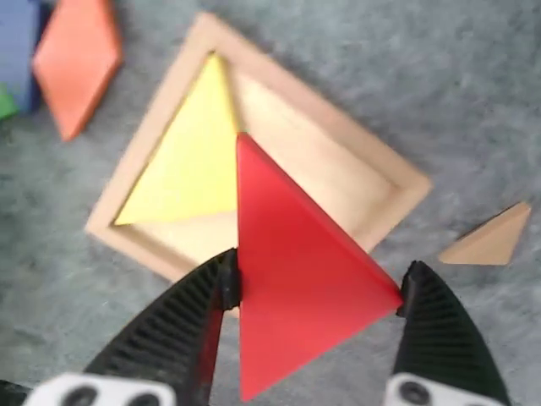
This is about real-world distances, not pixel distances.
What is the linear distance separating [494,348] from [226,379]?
169 mm

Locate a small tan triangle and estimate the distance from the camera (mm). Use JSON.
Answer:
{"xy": [490, 239], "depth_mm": 192}

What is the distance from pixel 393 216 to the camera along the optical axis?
0.18m

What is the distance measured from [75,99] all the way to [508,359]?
0.28 meters

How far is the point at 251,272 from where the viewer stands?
0.12m

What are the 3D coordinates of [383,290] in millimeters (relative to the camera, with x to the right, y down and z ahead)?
(33, 26, 110)

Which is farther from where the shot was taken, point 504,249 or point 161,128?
point 504,249

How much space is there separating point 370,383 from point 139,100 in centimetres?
21.9

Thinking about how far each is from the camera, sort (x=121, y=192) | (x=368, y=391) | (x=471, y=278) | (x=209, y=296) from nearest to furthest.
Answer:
(x=209, y=296) < (x=121, y=192) < (x=471, y=278) < (x=368, y=391)

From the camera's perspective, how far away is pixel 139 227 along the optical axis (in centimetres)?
20.3

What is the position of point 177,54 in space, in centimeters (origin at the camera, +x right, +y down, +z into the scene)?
(-3.8, -6.2, 16.5)

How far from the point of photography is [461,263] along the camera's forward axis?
0.651 ft

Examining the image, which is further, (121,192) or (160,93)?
(121,192)

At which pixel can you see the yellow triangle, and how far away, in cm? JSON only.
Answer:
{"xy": [187, 165], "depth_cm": 17.8}

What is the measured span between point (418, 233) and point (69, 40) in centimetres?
18.4

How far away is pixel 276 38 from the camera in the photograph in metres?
0.16

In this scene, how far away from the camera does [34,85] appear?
0.552 feet

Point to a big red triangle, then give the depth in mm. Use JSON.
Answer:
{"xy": [296, 263], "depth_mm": 111}

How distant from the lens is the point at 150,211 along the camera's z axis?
7.41 inches

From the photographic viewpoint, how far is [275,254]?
110 mm
